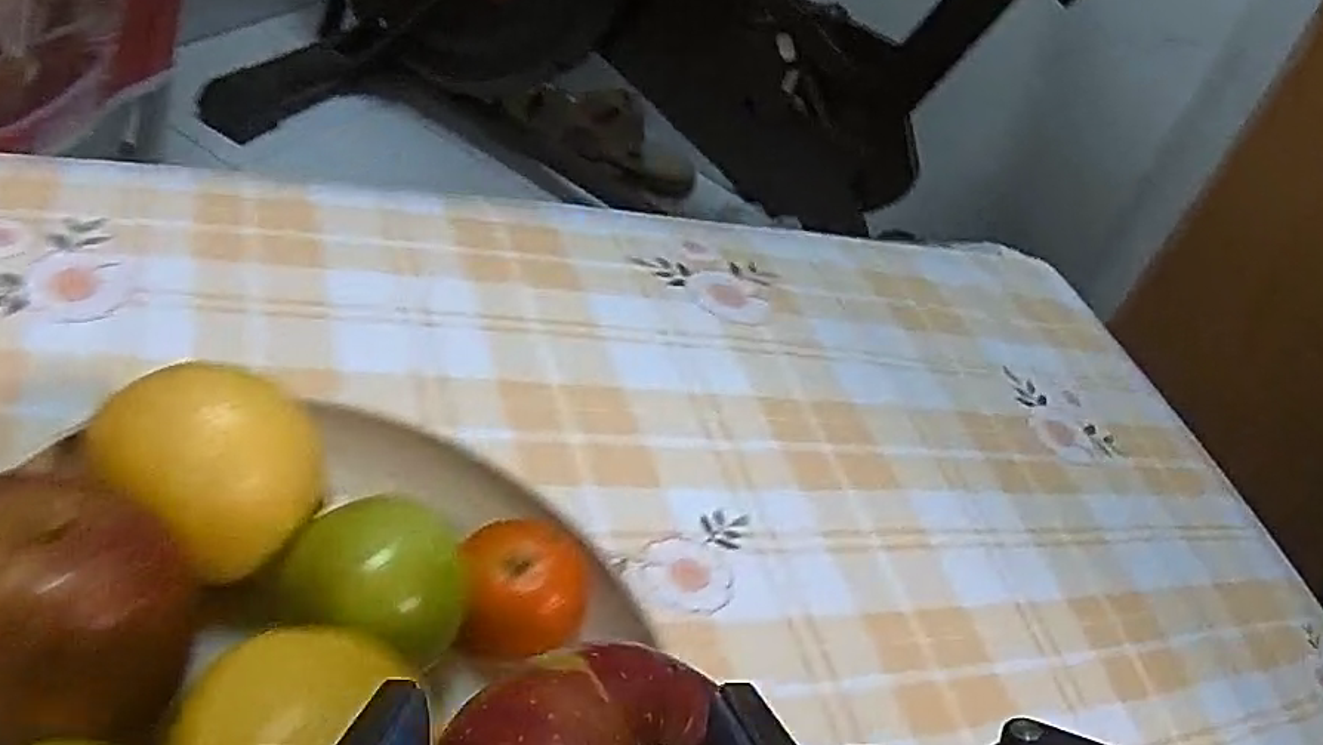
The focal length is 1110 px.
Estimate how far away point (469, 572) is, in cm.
28.4
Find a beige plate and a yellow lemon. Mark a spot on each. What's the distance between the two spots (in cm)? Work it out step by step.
Beige plate: at (366, 450), depth ≈ 31.7 cm
Yellow lemon: at (202, 443), depth ≈ 25.5 cm
Gap in the image plane ≈ 3.0 cm
Depth gap = 31.7 - 25.5 = 6.2 cm
Distance = √(gap in the image plane² + depth gap²) = √(3.0² + 6.2²) = 6.9 cm
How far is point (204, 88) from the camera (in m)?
1.340
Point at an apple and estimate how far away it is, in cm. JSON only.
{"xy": [54, 618], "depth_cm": 20.5}
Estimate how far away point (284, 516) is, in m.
0.264
